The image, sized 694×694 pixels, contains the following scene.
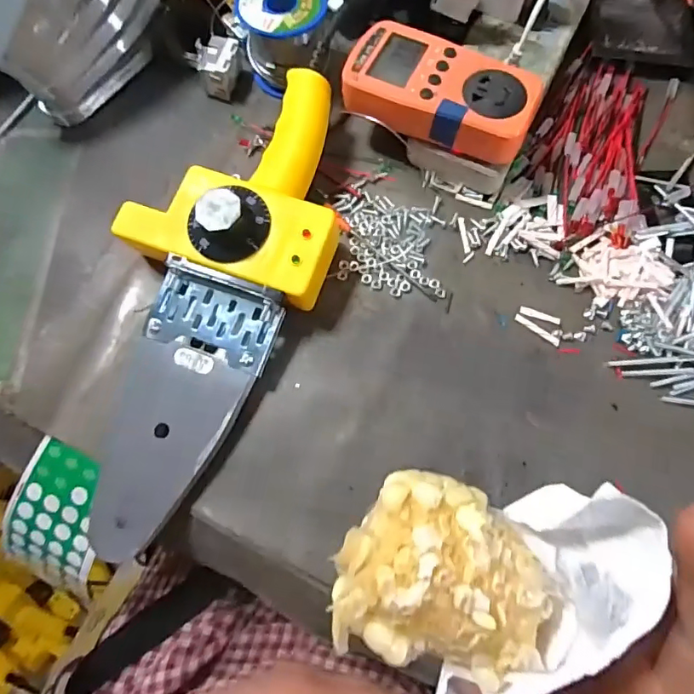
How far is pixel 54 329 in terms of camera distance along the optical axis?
0.34 metres

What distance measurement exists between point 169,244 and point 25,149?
0.577 ft

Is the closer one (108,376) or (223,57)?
(108,376)

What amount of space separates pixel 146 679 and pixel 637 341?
388 mm

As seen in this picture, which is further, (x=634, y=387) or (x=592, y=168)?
(x=592, y=168)

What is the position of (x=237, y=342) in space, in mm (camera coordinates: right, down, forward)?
(-64, -5, 316)

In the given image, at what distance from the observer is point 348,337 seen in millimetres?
337

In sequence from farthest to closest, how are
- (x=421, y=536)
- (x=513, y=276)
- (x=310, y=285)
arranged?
(x=513, y=276) → (x=310, y=285) → (x=421, y=536)

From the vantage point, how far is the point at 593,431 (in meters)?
0.31

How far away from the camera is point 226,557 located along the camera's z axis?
0.32 metres

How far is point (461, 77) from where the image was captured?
12.30 inches

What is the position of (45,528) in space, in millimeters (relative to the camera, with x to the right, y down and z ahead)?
(-178, 104, 340)

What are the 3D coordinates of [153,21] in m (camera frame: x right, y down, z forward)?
(-0.153, -0.260, 0.389)

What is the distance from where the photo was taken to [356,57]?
32.4 cm

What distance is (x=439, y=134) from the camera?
12.75 inches

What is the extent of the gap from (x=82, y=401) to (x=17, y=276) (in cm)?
10.3

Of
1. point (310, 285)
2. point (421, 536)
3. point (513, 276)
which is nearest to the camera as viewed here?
point (421, 536)

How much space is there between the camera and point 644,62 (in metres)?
0.38

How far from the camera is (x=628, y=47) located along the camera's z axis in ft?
1.26

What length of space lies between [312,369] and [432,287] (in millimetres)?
96

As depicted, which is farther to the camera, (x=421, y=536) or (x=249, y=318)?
(x=249, y=318)

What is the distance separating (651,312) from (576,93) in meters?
0.19

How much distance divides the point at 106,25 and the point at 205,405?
0.946 ft
